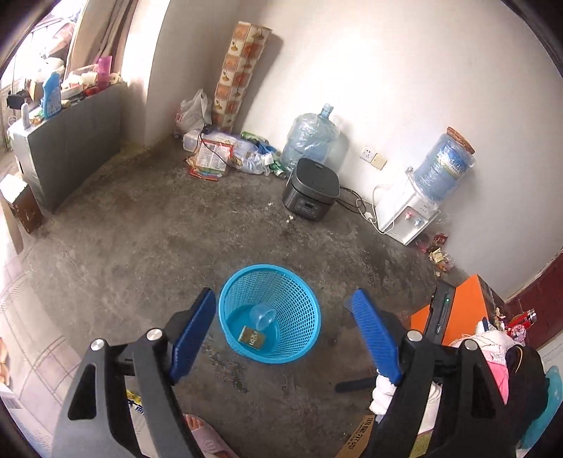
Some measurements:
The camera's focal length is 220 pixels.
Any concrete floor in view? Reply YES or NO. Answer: YES
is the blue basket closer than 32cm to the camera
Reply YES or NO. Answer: NO
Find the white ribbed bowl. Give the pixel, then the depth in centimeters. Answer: No white ribbed bowl in view, so I can't say.
